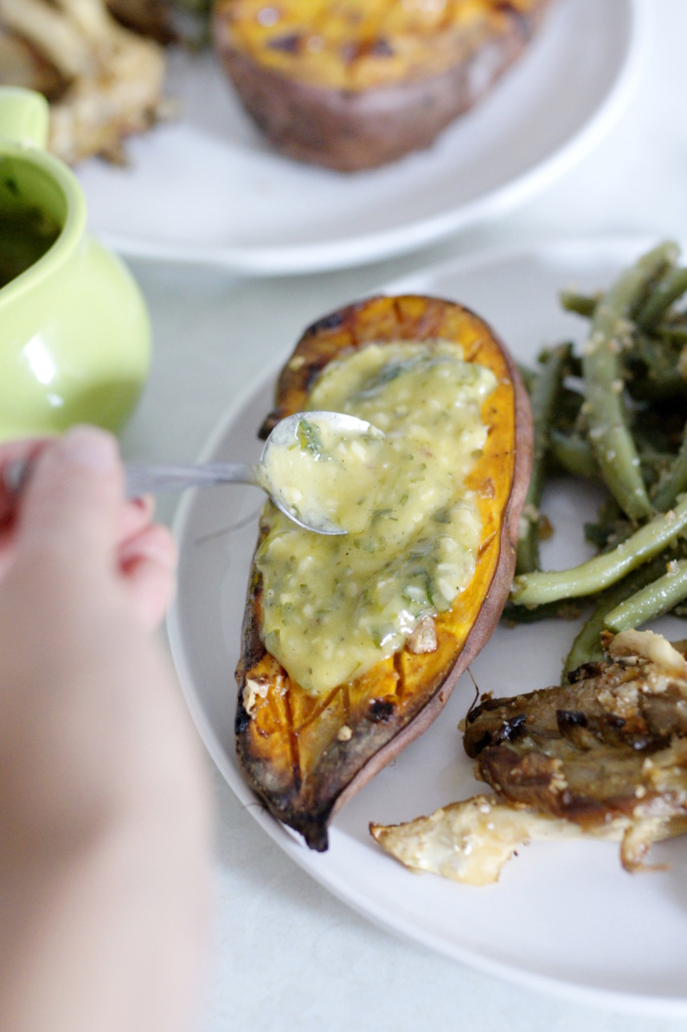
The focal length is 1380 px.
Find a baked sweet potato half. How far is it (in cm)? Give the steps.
Pixel: (446, 639)
Endpoints: (310, 845), (458, 305)
Size in pixels = sqrt((458 - 310)^2 + (845 - 305)^2) = 560 px
Real size ≈ 14.3 cm
Distance from the camera = focal length * real size / size in pixels = 1380 * 14.3 / 560 = 35.2 cm
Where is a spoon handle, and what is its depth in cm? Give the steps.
Pixel: (184, 477)
Endpoints: (127, 481), (253, 472)
Size in pixels = sqrt((253 - 127)^2 + (481 - 472)^2) = 126 px
Real size ≈ 3.1 cm
Distance from the camera = focal length * real size / size in pixels = 1380 * 3.1 / 126 = 34.0 cm
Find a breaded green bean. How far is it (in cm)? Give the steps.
Pixel: (610, 382)
Endpoints: (628, 268), (631, 518)
Size in pixels = sqrt((631 - 628)^2 + (518 - 268)^2) = 250 px
Real size ≈ 7.5 cm
Distance from the camera = focal length * real size / size in pixels = 1380 * 7.5 / 250 = 41.4 cm
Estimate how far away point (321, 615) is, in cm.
35.0
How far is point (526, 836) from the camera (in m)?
0.336
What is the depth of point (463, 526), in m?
0.357
